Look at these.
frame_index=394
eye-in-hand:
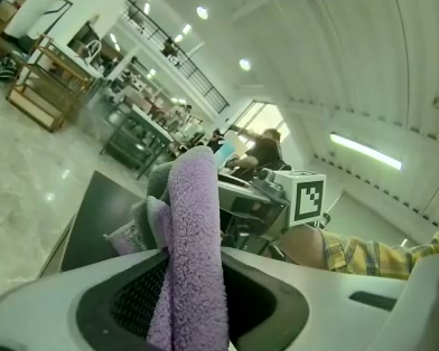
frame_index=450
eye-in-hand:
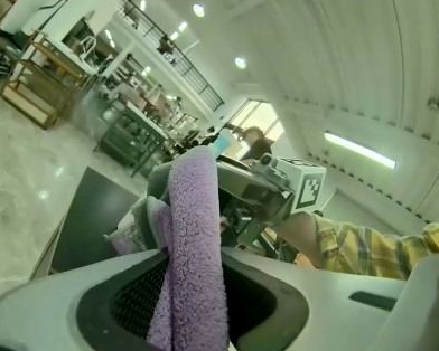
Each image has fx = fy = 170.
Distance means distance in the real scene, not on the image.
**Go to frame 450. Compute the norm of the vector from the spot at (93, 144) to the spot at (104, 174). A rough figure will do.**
About 0.6 m.

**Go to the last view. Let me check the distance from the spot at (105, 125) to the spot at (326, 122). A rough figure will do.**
Roughly 3.6 m.

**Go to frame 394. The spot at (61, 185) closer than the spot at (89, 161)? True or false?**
true

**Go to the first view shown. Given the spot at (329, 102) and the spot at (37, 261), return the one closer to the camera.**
the spot at (37, 261)

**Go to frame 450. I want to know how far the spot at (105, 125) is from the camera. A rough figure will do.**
It's about 2.0 m away.

